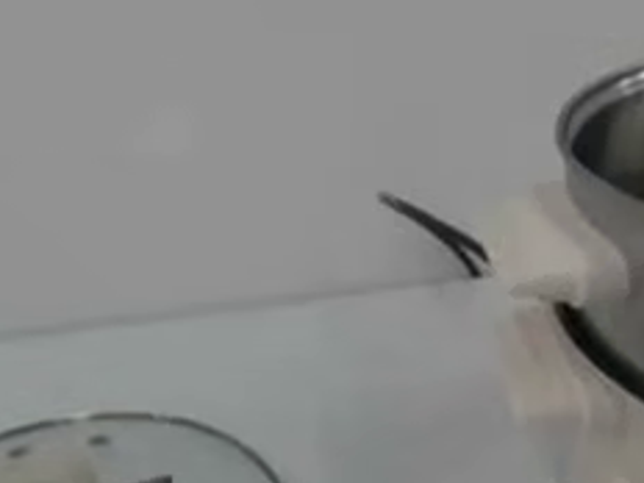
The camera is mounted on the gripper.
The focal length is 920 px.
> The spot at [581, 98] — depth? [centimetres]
around 42 cm
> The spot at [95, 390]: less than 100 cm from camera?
yes
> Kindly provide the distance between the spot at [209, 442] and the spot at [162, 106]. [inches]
around 10 in
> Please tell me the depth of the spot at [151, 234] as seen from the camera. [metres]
around 0.71 m
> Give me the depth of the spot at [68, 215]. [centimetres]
around 70 cm
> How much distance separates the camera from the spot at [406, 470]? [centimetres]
around 54 cm
